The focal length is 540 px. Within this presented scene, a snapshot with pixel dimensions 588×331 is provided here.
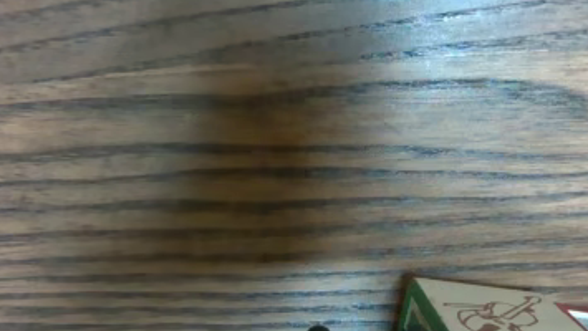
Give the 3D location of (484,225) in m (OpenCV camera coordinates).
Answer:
(0.042, 0.013, 0.114)

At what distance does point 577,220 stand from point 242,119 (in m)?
0.076

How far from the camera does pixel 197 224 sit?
11.8cm

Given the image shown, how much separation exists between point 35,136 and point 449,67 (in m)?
0.086

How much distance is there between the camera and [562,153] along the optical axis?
11.1cm

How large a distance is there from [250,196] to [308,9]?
0.040m

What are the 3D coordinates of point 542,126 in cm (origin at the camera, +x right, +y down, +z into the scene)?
(5.3, -0.8, 11.0)

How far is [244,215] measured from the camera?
11.7cm

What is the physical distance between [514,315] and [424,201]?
2.9 centimetres

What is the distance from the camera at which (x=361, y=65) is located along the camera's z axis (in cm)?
11.0

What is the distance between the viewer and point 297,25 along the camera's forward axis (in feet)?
0.359

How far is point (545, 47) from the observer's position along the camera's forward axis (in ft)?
0.351

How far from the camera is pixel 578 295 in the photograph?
0.381 ft

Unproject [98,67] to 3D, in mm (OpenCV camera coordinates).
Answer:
(-39, -20, 113)

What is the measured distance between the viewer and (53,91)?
11.5cm

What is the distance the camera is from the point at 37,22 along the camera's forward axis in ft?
0.369

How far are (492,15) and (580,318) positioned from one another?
0.068 metres

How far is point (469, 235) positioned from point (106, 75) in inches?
3.27
